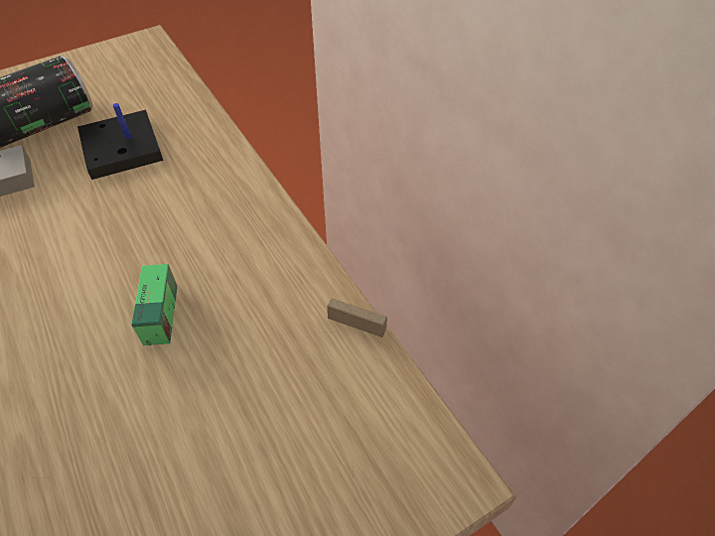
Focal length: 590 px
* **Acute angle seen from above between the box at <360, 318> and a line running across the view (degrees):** 22
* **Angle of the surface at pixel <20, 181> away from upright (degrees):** 0
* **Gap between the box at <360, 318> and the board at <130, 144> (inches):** 10.9
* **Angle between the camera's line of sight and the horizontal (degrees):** 52
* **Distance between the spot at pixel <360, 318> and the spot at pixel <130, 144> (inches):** 13.5
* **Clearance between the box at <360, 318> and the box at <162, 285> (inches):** 5.3
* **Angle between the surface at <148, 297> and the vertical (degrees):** 90
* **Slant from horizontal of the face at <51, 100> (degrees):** 71
